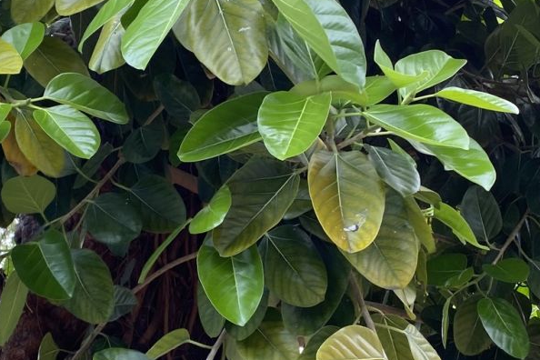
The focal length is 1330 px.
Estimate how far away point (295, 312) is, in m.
2.223
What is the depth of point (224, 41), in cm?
193.0
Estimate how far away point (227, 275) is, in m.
2.086
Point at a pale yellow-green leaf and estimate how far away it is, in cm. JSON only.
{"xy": [347, 196], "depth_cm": 195.0}
